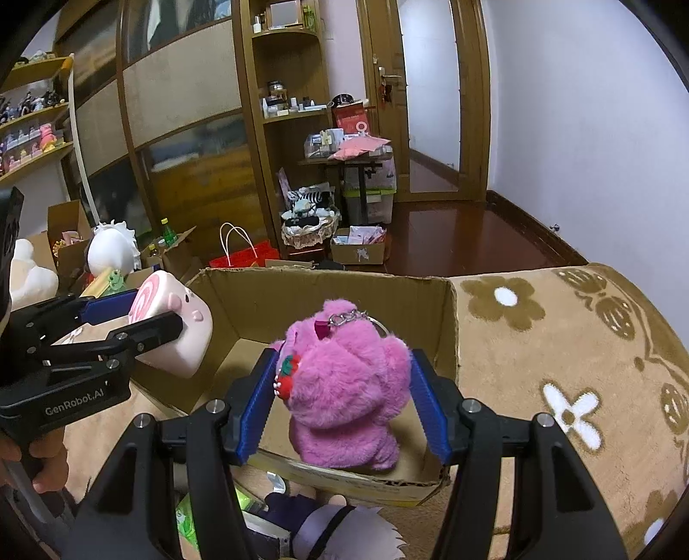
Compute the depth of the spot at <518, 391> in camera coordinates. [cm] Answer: Roughly 20.3 centimetres
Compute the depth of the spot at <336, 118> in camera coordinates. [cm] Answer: Roughly 132.0 centimetres
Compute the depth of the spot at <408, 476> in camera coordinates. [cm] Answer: Roughly 16.4 centimetres
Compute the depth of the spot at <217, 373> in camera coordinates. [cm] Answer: Roughly 27.3 centimetres
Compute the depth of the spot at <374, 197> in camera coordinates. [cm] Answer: Roughly 137.4 centimetres
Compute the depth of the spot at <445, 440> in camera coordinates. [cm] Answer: Roughly 6.3 centimetres
